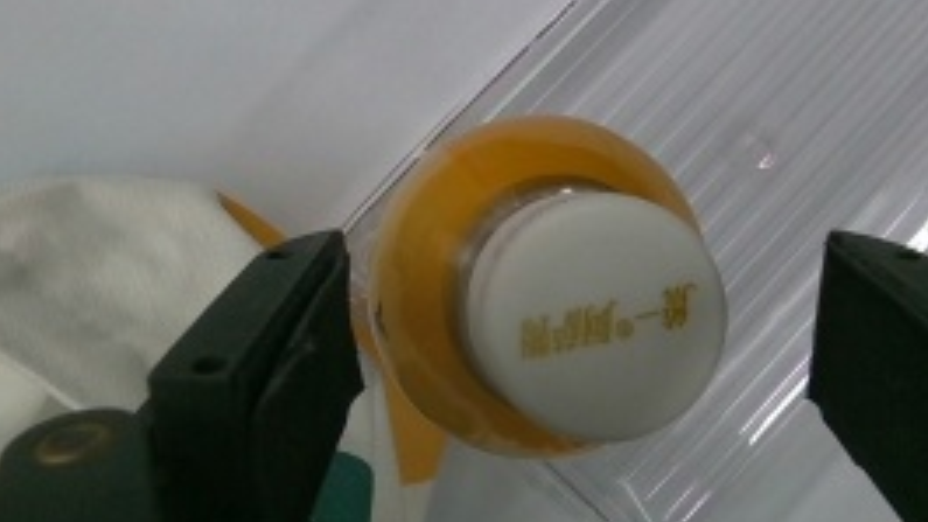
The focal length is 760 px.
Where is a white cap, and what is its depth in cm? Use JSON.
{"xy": [593, 313], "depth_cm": 8.7}
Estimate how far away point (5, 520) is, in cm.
5.6
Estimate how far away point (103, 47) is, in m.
0.24
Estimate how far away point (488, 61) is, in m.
0.26
